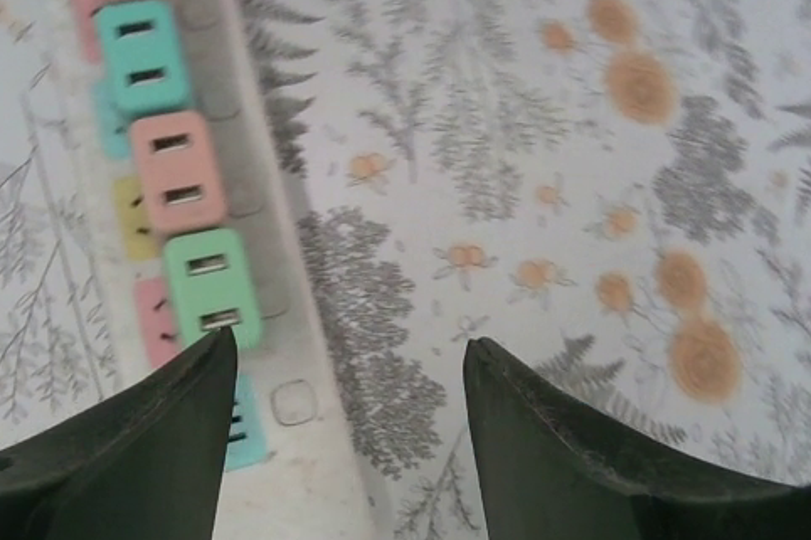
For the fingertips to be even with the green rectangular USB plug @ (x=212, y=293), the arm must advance 0.045 metres.
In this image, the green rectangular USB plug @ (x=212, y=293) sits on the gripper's left.
